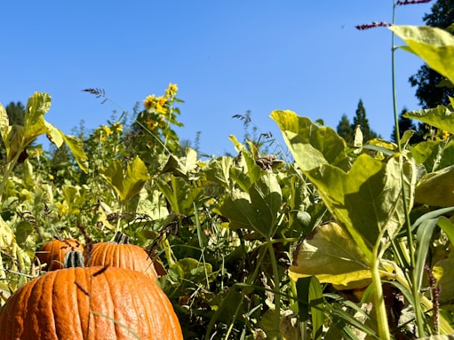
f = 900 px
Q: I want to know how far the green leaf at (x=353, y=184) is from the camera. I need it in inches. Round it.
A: 40 in
